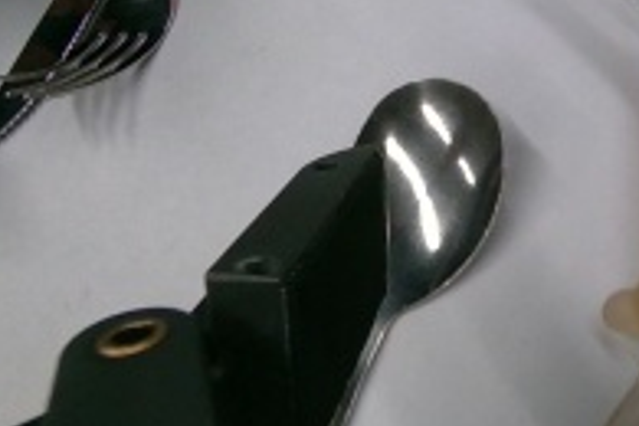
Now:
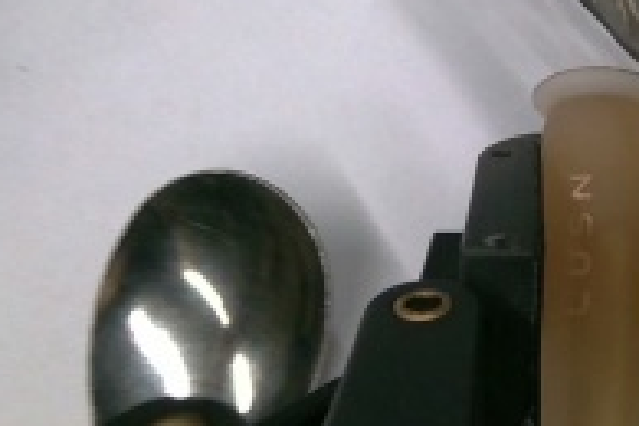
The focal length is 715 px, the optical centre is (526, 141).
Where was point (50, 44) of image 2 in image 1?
[279, 34]
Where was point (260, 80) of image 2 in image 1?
[430, 49]
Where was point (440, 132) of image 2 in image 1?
[560, 74]
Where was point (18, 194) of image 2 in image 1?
[269, 125]
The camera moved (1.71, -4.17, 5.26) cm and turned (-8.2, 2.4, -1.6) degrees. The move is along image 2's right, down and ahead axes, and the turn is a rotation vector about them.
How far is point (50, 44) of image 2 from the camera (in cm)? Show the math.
Same point in image 1: (279, 34)
Lens distortion: small
Without the rotation = (279, 34) rotated by (8.2, -2.4, 1.6) degrees = (241, -84)
Disparity in x = 241 - 50 = 191 px
Pixels from centre = 241 - 526 = -285 px
Depth = (focal length × move right - pixels from centre × move ahead) / disparity = (715 × 1.71 - (-285) × 5.26) / 191 = (1222.65 - (-1499.1)) / 191 = 2721.75 / 191 = 14.2 cm
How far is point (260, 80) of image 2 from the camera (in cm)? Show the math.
Same point in image 1: (430, 49)
Lens distortion: small
Without the rotation = (430, 49) rotated by (8.2, -2.4, 1.6) degrees = (400, -62)
Disparity in y = -62 - 80 = -142 px
Pixels from centre = -62 - 141 = -203 px
Depth = (focal length × move down - pixels from centre × move ahead) / disparity = (715 × (-4.17) - (-203) × 5.26) / (-142) = (-2981.55 - (-1067.78)) / (-142) = -1913.77 / (-142) = 13.5 cm
